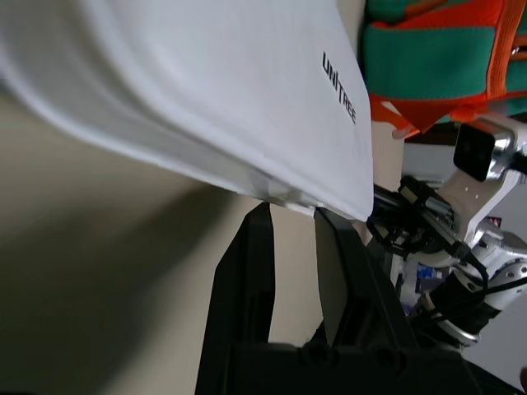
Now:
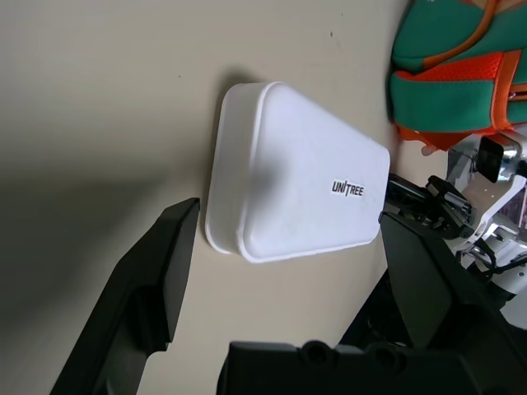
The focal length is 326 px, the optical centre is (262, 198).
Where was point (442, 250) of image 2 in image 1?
on the gripper
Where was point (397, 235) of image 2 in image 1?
on the gripper
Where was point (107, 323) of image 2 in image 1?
on the gripper
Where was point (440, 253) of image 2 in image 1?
on the gripper
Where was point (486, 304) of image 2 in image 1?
on the gripper
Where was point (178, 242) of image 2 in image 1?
on the gripper
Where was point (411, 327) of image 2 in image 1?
on the gripper
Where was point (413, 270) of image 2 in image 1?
on the gripper
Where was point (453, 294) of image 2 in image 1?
on the gripper
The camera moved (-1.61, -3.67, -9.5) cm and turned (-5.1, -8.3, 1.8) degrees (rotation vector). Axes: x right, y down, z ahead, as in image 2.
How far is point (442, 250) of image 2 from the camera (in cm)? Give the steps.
Same point in image 1: it moves with the camera, so can't triangulate
Estimated depth ≈ 9.5 cm
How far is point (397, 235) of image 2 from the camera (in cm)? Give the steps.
Same point in image 1: it moves with the camera, so can't triangulate
Estimated depth ≈ 11.4 cm
